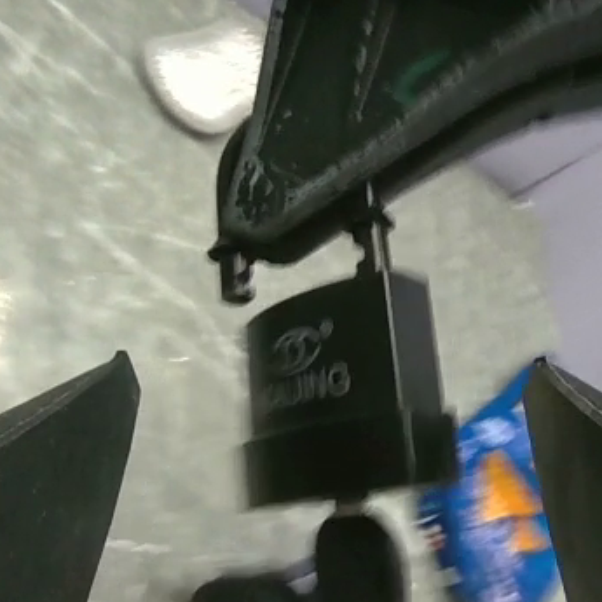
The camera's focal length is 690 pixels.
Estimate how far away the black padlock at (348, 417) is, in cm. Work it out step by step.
True size ~ 4.6 cm
Edge pixels: (340, 281), (353, 499)
Apparent size = sqrt((353 - 340)**2 + (499 - 281)**2) = 218 px
Depth = focal length * true size / apparent size = 690 * 4.6 / 218 = 14.6 cm
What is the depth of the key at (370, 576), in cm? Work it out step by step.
True size ~ 1.9 cm
Edge pixels: (317, 580), (406, 575)
Apparent size = sqrt((406 - 317)**2 + (580 - 575)**2) = 89 px
Depth = focal length * true size / apparent size = 690 * 1.9 / 89 = 14.7 cm
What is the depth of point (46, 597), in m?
0.108
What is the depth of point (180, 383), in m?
0.464
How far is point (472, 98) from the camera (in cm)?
15.8
